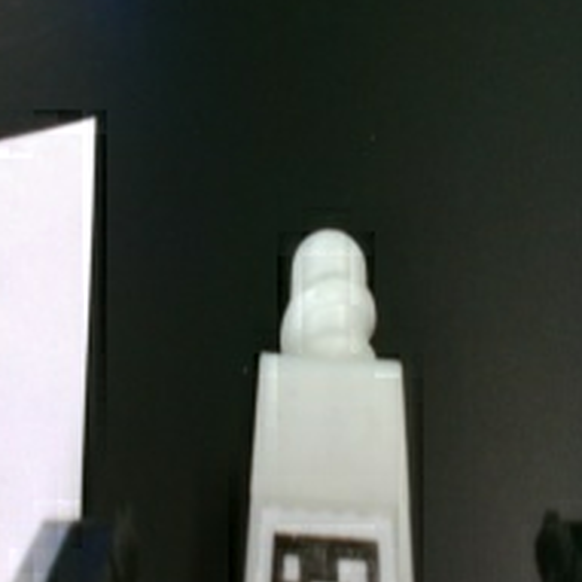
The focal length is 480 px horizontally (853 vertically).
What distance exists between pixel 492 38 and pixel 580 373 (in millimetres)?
87

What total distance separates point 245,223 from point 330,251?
4.6 cm

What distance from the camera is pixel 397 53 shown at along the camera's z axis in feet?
0.605

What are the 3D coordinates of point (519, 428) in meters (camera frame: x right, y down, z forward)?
(0.061, 0.021, 0.128)

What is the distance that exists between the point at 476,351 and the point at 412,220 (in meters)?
0.032

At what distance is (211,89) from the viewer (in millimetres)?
179

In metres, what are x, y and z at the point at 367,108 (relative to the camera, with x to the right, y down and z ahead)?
(0.028, -0.037, 0.174)

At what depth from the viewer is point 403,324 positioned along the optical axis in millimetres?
140

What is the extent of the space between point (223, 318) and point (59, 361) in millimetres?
46

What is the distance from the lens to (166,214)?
0.158 m

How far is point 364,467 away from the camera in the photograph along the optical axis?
88 mm

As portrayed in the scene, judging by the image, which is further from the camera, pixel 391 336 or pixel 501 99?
pixel 501 99

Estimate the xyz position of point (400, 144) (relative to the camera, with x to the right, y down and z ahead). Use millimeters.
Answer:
(38, -29, 167)

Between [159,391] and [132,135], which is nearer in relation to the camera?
[159,391]

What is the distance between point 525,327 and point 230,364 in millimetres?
86

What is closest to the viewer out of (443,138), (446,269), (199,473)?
(199,473)

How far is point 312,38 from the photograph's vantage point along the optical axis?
0.189 metres

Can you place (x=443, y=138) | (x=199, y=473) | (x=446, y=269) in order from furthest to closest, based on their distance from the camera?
(x=443, y=138), (x=446, y=269), (x=199, y=473)

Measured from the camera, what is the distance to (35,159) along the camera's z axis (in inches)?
6.60

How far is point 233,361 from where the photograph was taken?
0.450ft

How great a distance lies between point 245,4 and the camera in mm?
198
